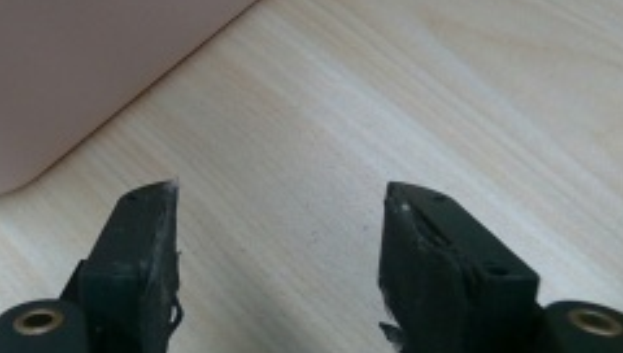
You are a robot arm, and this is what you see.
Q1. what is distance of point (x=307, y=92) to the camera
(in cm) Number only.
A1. 16.3

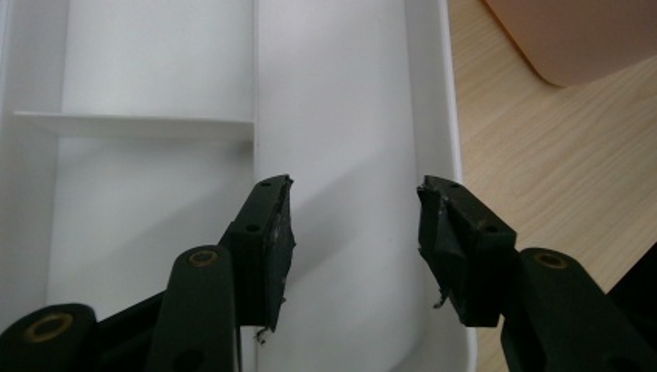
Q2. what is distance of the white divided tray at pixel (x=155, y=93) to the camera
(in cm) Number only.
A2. 13.9

